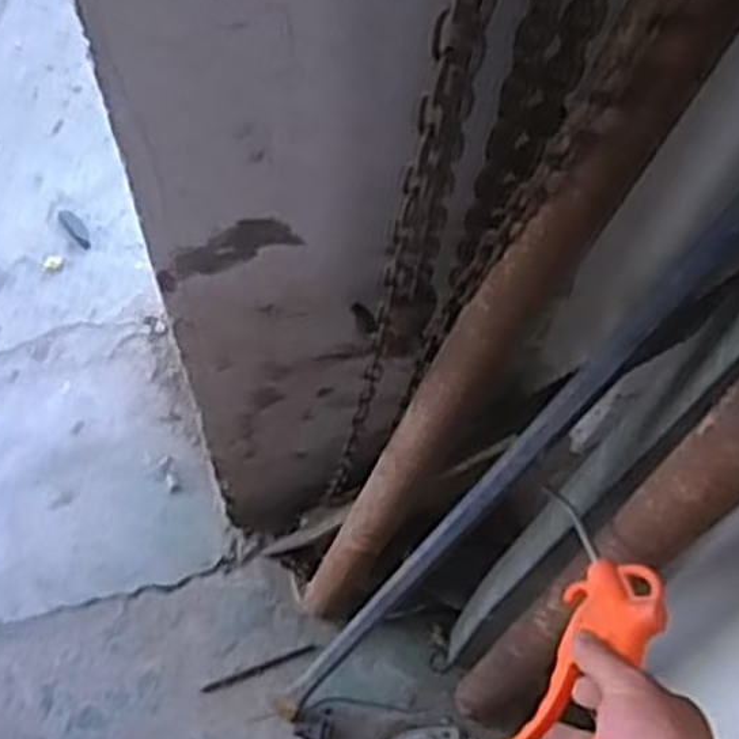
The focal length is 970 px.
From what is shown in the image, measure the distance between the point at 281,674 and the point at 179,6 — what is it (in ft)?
2.930

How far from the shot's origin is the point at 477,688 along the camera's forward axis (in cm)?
110.7

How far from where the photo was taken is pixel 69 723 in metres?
1.134

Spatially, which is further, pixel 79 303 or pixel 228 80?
pixel 79 303

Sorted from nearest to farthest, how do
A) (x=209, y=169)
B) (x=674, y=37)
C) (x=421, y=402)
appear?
(x=674, y=37)
(x=209, y=169)
(x=421, y=402)

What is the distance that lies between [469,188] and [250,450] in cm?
50.9

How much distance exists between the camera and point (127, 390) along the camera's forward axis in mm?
1324

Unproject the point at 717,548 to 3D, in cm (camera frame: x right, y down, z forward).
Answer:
(27.7, 14.4, 80.1)

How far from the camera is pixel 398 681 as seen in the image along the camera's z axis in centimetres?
117.4

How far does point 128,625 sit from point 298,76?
85.8 cm

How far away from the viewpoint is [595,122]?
458mm

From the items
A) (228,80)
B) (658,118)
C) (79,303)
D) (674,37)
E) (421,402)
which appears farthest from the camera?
(79,303)

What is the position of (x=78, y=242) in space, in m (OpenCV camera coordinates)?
(-0.438, -0.190, 1.427)

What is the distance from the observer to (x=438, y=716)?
1175 mm

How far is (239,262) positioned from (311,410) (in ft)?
1.074

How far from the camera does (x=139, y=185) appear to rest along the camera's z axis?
0.555 metres

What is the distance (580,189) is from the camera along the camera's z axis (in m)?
0.497

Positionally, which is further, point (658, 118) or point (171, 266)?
point (171, 266)

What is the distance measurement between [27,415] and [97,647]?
1.117 feet

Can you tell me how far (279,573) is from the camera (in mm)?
1200

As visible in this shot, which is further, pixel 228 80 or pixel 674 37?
pixel 228 80

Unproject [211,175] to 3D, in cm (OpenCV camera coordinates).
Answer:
(-9.4, -11.4, 56.6)

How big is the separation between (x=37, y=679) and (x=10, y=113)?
3.047ft
